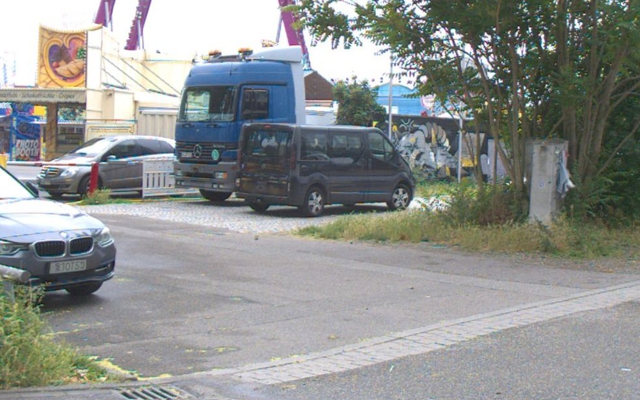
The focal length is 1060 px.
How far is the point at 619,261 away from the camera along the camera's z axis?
14.9 m

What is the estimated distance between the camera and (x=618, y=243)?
16.6m

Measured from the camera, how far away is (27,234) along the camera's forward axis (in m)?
10.2

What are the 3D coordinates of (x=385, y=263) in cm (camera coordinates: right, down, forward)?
(90, 82, 1457)

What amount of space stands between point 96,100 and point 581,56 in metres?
19.4

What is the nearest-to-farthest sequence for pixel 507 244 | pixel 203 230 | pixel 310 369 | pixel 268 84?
pixel 310 369 < pixel 507 244 < pixel 203 230 < pixel 268 84

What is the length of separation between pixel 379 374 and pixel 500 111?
398 inches

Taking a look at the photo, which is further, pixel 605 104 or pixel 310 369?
pixel 605 104

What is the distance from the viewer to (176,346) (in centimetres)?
875

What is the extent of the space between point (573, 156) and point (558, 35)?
215 cm

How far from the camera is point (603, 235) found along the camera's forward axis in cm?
1669

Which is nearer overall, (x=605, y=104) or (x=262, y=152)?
(x=605, y=104)

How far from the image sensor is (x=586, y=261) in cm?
1475

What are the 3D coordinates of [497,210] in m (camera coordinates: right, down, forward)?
(2.93, 0.17, 17.59)

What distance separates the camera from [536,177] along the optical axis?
16266mm

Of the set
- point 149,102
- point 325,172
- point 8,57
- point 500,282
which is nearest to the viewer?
point 500,282

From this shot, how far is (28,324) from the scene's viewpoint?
7.61 m

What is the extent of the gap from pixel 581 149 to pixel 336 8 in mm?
4525

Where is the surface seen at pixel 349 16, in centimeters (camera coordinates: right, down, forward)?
(48, -284, 1711)

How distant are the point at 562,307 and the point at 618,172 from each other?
731 centimetres

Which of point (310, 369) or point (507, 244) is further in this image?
point (507, 244)

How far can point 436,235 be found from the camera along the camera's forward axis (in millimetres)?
16738

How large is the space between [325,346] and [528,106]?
37.7ft
